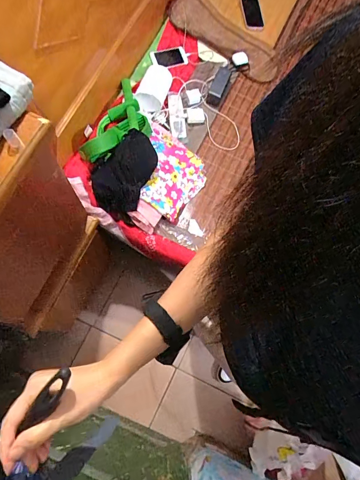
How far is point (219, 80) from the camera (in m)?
1.117
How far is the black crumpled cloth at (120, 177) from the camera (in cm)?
101.4
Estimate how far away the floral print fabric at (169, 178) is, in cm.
104.0
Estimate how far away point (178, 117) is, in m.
1.079
